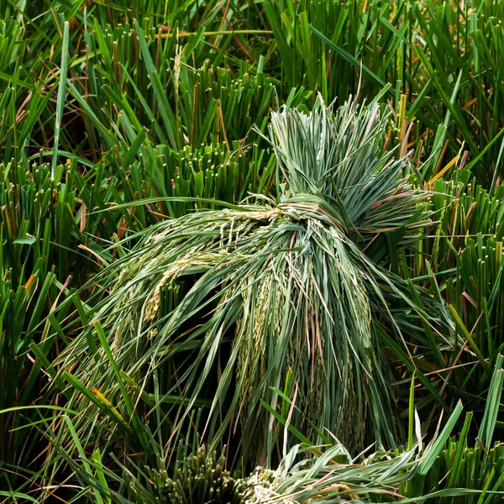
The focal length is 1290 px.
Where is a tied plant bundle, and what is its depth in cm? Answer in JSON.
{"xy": [273, 296], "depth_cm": 227.0}
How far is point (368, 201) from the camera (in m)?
2.446
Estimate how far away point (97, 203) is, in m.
2.757
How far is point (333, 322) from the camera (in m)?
2.238
